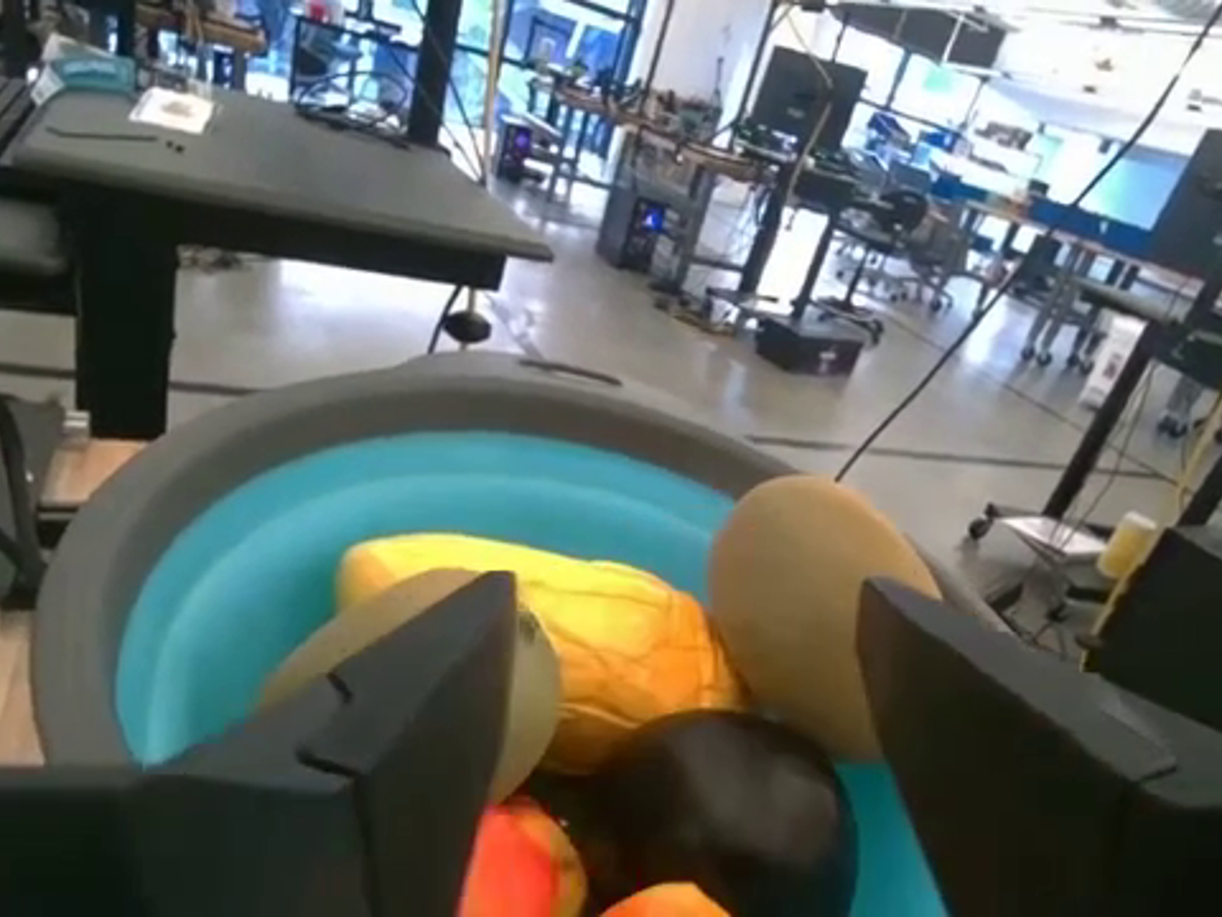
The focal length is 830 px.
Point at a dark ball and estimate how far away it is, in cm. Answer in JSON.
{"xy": [706, 780], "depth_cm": 16.8}
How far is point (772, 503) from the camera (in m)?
0.208
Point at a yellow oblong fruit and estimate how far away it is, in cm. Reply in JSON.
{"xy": [579, 625], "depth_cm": 20.0}
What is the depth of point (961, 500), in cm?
336.6
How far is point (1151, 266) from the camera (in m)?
2.576
